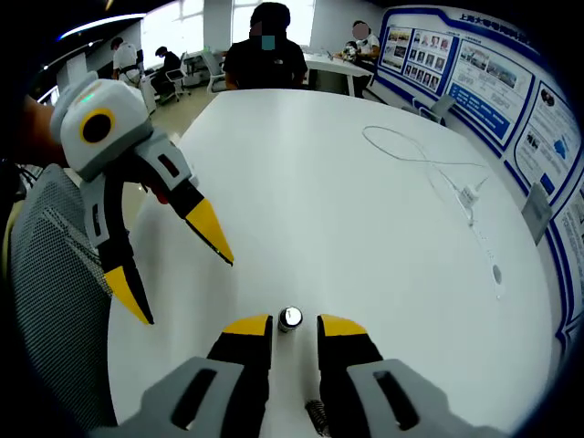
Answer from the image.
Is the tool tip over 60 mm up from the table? no
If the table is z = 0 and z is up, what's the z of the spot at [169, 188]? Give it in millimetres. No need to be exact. 97
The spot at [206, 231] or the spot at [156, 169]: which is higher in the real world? spot at [156, 169]
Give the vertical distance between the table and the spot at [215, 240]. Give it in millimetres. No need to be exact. 73
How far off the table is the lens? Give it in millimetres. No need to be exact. 180
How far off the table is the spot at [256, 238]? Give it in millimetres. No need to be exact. 0
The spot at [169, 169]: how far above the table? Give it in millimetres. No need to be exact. 99
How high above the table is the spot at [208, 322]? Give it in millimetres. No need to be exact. 0
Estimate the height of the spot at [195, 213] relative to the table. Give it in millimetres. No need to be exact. 84
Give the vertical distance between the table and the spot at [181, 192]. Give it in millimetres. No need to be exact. 92
